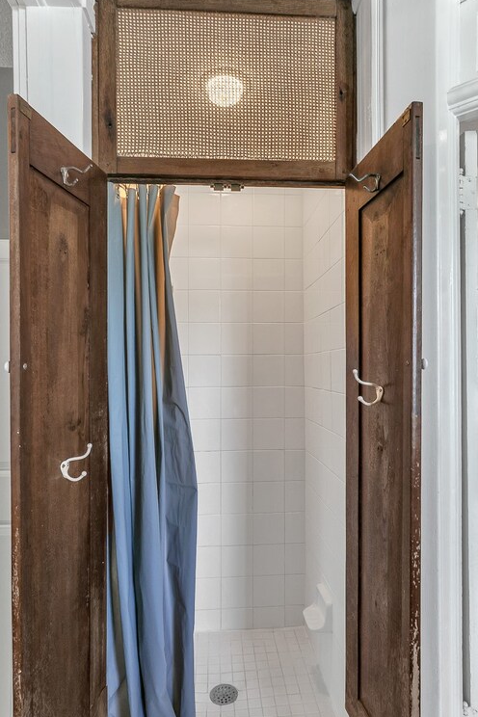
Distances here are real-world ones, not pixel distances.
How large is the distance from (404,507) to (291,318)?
1.59 m

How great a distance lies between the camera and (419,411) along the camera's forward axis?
39.9 inches

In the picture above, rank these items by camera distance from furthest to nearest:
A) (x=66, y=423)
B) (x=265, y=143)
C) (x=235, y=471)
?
(x=235, y=471) → (x=265, y=143) → (x=66, y=423)

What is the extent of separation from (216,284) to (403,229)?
1.52m

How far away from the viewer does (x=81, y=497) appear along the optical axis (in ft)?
4.29

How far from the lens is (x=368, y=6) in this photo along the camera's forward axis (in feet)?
4.80

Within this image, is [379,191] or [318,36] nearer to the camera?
[379,191]

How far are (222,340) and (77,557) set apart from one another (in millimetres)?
1466

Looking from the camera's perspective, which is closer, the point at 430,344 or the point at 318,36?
the point at 430,344

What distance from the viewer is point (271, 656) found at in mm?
2195

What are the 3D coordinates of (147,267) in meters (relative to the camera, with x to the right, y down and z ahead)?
(-0.31, -0.31, 1.70)

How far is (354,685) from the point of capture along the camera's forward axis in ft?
4.52

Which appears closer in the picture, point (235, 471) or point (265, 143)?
point (265, 143)

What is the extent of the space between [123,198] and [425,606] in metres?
1.62

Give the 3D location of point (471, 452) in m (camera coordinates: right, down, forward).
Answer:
(0.63, 0.26, 1.30)

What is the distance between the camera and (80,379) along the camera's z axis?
1314 mm

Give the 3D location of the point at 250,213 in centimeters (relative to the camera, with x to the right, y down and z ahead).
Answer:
(6, -74, 258)

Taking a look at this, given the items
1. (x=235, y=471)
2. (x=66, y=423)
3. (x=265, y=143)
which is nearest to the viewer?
(x=66, y=423)

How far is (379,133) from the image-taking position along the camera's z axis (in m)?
1.41

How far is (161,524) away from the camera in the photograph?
1.71 m

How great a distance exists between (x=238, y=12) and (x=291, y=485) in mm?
1988

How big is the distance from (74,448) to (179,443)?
0.54m

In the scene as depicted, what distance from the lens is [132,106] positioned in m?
1.53
